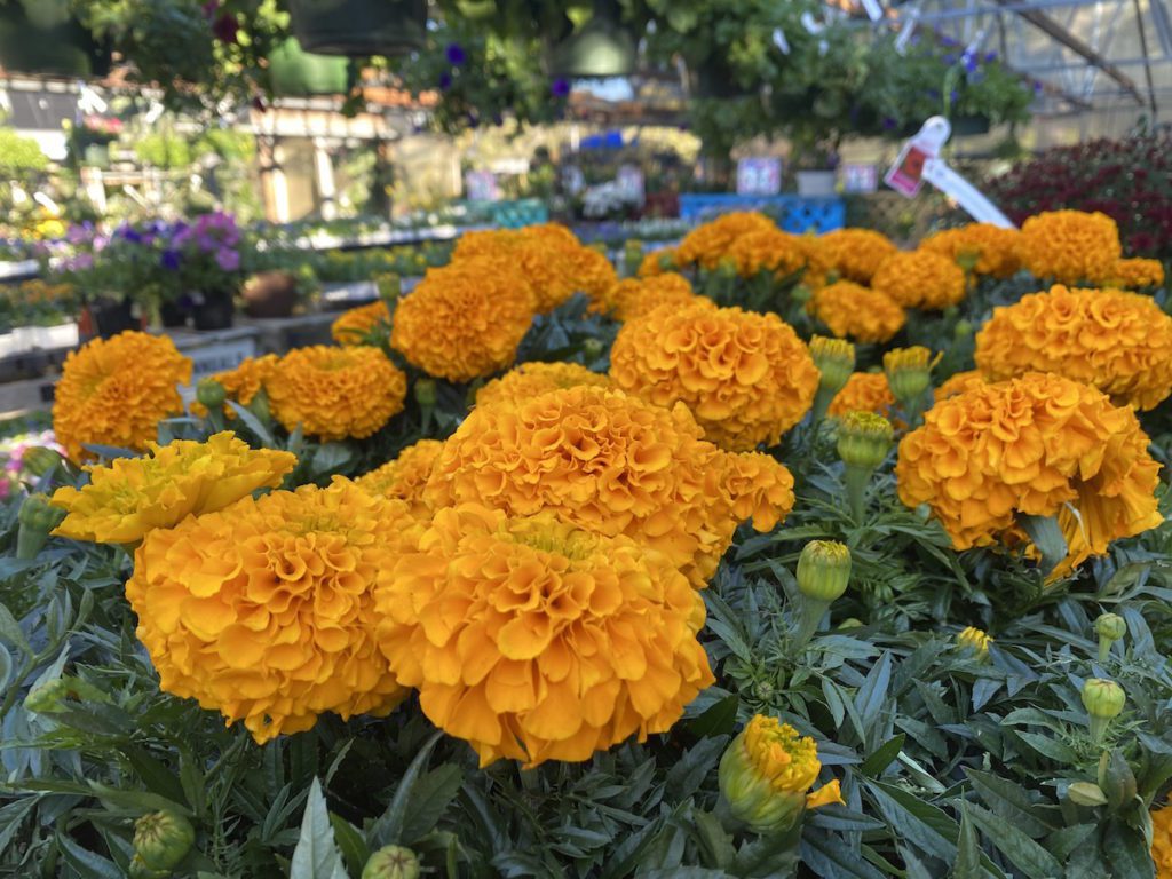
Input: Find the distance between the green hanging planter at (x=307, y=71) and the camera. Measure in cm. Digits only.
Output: 335.4
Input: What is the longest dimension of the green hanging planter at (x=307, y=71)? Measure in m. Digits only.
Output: 0.260
